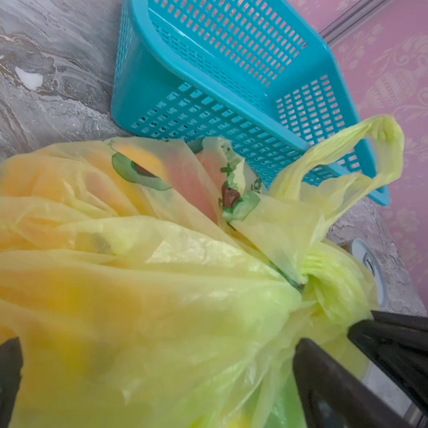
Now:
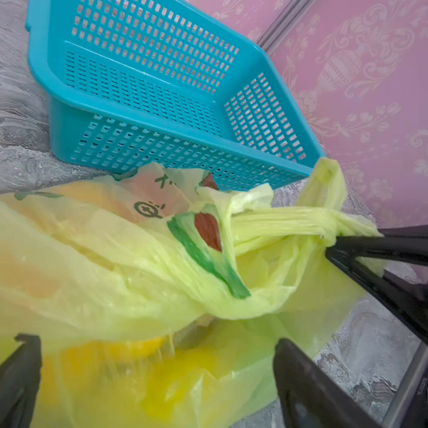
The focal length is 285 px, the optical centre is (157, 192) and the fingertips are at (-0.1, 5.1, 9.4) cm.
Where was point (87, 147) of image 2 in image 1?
[153, 118]
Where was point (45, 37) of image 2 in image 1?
out of view
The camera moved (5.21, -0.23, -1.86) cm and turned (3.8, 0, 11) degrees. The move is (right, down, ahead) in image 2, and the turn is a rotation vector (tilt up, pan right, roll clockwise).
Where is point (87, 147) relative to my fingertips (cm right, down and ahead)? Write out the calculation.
In image 1: (153, 118)
Lens distortion: small
With the camera's turn undone = (153, 118) rotated by (-3.8, 0, -11) degrees = (141, 140)
Parallax in x = 141 - 87 = 54 px
Pixels from centre = 141 - 157 = -16 px
Depth = (focal length * move right - pixels from centre * move ahead) / parallax = (285 * 5.21 - (-16) * (-1.86)) / 54 = (1484.85 - 29.76) / 54 = 1455.09 / 54 = 26.9 cm
Right of the camera ~ -6.6 cm
Down from the camera ~ -4.0 cm
From the fingertips = (right, down, depth) - fingertips = (-6.6, -4.0, 26.9) - (-0.1, 5.1, 9.4) = (-6.5, -9.1, 17.5) cm
Would closing now pinch that exact spot? no
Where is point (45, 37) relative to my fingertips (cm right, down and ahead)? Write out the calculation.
In image 1: out of view, so can't triangulate
Depth ~ 20.7 cm
Right of the camera ~ -8.1 cm
Down from the camera ~ -10.6 cm
From the fingertips = (right, down, depth) - fingertips = (-8.1, -10.6, 20.7) - (-0.1, 5.1, 9.4) = (-8.0, -15.7, 11.3) cm
Would closing now pinch that exact spot? no
